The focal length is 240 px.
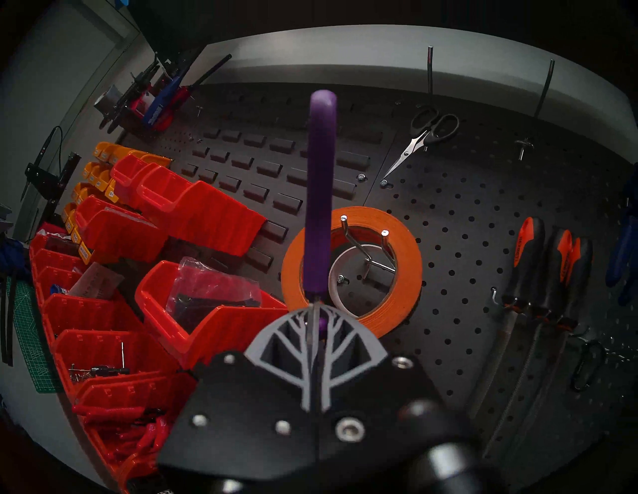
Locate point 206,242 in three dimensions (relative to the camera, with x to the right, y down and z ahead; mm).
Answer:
(-145, -4, 319)

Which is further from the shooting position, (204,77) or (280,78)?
(280,78)

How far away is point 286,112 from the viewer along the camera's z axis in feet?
1.526

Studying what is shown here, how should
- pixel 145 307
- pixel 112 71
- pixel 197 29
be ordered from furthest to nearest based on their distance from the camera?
pixel 112 71 → pixel 197 29 → pixel 145 307

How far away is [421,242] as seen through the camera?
304mm

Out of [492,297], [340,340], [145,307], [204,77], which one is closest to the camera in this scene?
[340,340]

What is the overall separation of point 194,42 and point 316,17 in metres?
0.510

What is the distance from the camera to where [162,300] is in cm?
25.2

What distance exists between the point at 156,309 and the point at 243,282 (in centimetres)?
11.1

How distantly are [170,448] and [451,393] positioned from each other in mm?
296

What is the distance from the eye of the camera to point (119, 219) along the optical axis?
1.234 ft

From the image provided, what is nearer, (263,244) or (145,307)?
(145,307)

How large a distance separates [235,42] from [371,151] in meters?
0.963

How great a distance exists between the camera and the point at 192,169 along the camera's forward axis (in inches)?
20.52

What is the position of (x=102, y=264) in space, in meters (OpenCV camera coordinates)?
(-0.484, 0.044, 0.487)

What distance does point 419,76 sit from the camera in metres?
0.517

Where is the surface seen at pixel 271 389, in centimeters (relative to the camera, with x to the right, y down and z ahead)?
(-1.2, 4.1, 6.5)

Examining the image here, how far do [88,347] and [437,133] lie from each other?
556mm

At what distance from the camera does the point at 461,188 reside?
30.5 centimetres

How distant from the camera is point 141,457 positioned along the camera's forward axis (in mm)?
170

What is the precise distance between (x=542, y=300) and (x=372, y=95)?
39.7cm

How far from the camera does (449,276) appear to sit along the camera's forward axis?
0.919 ft

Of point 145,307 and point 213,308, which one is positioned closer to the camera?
point 145,307
